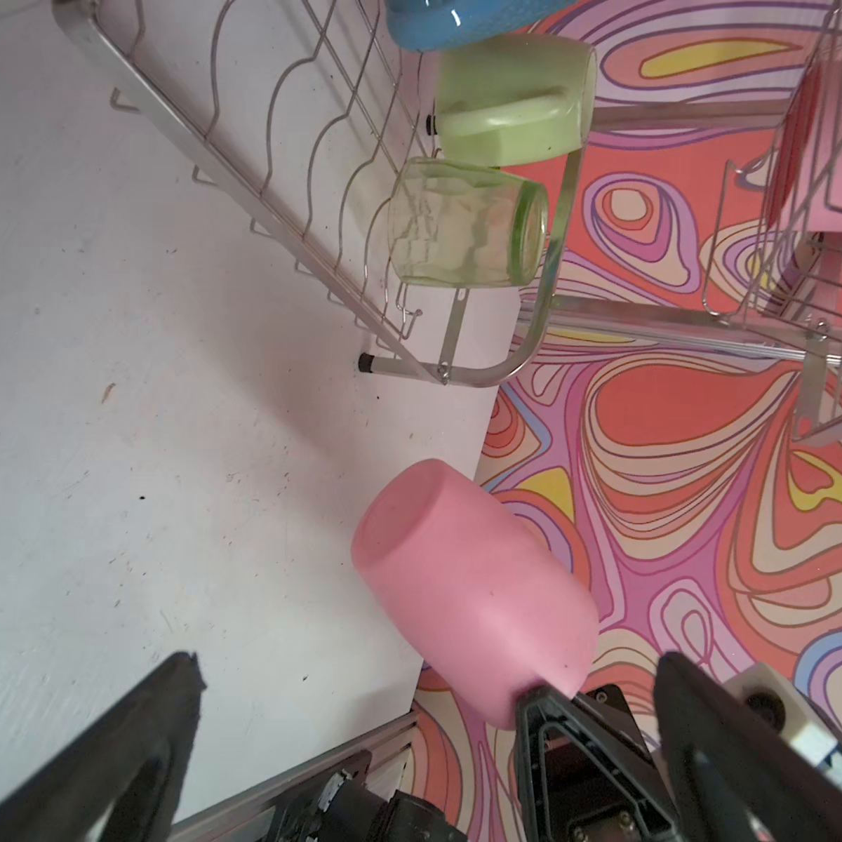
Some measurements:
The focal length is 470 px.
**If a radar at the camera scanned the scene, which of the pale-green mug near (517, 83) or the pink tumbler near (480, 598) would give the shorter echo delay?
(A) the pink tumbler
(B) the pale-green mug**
A

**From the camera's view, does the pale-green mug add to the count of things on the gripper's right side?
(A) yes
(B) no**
A

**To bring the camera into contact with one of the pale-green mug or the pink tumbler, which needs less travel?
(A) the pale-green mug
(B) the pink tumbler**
B

